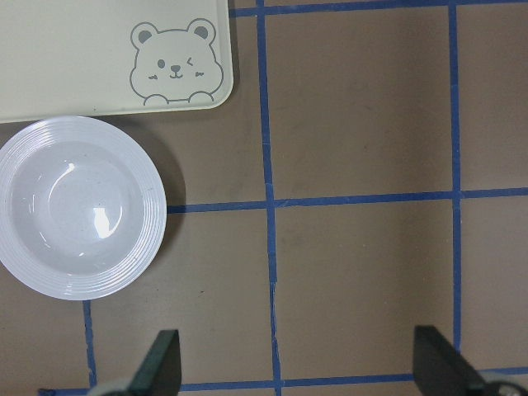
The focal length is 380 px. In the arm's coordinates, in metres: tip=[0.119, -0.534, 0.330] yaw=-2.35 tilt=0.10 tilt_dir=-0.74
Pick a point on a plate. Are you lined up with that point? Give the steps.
Plate: at (83, 204)
Spot straight below the gripper: (277, 240)
Offset right in the picture: about -0.245 m
Offset up in the picture: about 0.050 m
Picture right, in the arm's axes = (cos(yaw), sin(yaw)) = (cos(-2.35), sin(-2.35)) = (-0.703, -0.711)
Picture up, in the arm's axes = (-sin(yaw), cos(yaw)) = (0.711, -0.703)
Move = offset right * picture right + offset up * picture up = -0.245 * (-0.703, -0.711) + 0.050 * (0.711, -0.703) = (0.208, 0.139) m
Target = tip + move = (0.119, -0.534) + (0.208, 0.139) = (0.327, -0.395) m
Distance to move = sqrt(0.208^2 + 0.139^2) = 0.250 m
Lined up (within 0.02 m)? 0.250 >= 0.02, so no
